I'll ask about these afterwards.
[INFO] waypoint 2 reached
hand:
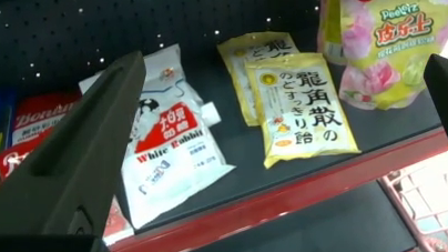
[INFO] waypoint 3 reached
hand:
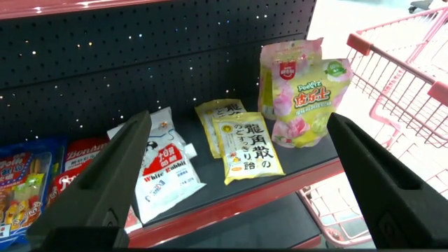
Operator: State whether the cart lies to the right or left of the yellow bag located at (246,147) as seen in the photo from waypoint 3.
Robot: right
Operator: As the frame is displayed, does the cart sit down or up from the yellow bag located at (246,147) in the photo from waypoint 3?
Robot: up
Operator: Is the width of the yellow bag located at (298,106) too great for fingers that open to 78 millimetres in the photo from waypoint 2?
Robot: yes
